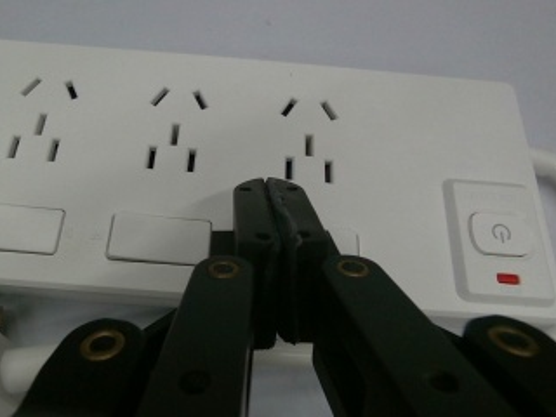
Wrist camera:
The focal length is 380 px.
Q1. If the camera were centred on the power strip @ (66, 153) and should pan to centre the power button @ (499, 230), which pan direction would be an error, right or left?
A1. left

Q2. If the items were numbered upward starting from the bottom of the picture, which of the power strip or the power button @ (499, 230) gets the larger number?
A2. the power strip

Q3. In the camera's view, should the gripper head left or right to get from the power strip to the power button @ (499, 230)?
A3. right

